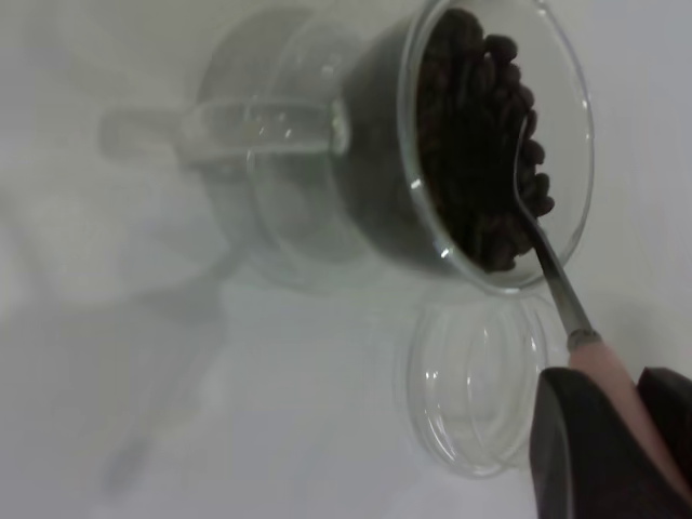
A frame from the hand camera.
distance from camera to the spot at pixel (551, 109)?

~21.8 centimeters

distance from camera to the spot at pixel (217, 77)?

~21.4 centimeters

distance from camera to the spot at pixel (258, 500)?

~22.1 centimeters

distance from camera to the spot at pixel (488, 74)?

~19.9 centimeters

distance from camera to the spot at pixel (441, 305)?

~28.2 centimeters

